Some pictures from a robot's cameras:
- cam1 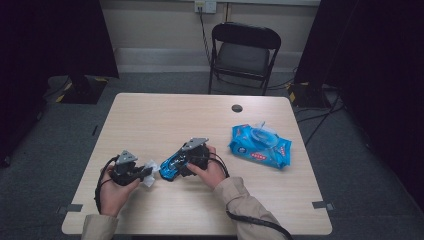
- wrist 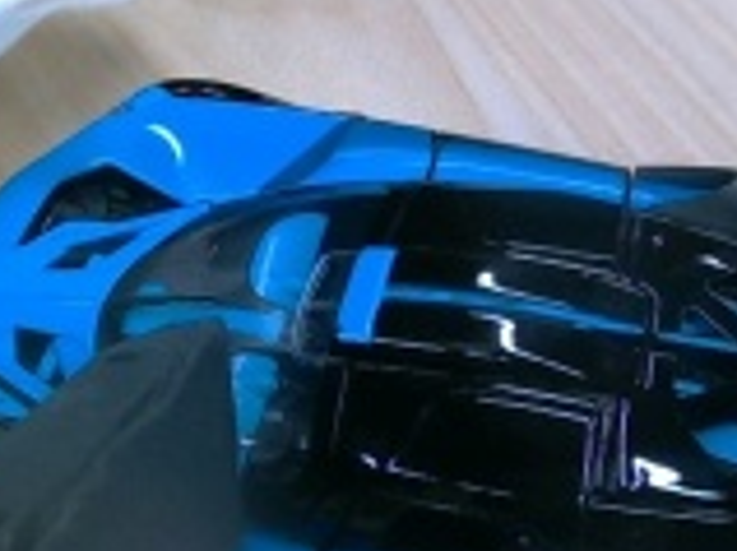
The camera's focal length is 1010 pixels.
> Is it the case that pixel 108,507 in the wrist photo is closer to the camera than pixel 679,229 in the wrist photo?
yes
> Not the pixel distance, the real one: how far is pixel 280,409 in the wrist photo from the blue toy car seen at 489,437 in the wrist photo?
approximately 2.0 centimetres
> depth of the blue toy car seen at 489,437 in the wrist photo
approximately 9.5 centimetres
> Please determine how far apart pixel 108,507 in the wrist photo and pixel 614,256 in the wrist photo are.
approximately 6.0 centimetres
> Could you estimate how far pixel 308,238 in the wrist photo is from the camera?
approximately 11.3 centimetres
